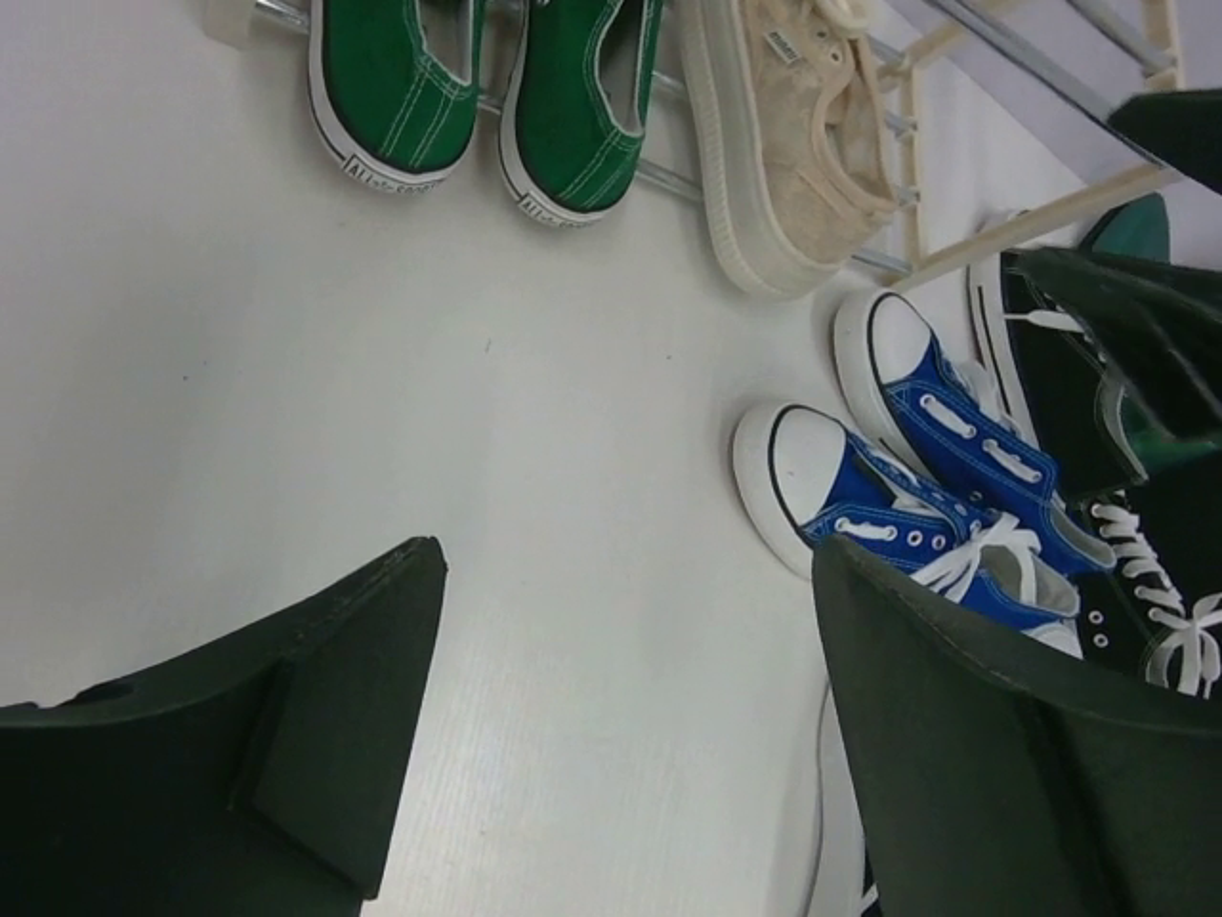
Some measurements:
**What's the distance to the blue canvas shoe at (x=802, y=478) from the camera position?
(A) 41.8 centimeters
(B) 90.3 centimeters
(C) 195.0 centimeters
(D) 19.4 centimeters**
A

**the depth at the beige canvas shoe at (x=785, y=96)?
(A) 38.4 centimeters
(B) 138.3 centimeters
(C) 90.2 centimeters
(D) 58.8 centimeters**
A

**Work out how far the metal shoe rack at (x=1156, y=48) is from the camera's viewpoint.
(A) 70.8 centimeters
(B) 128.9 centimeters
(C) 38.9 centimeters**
C

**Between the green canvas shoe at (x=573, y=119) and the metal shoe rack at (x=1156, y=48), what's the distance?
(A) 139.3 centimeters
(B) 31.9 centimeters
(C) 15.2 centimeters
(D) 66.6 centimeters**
B

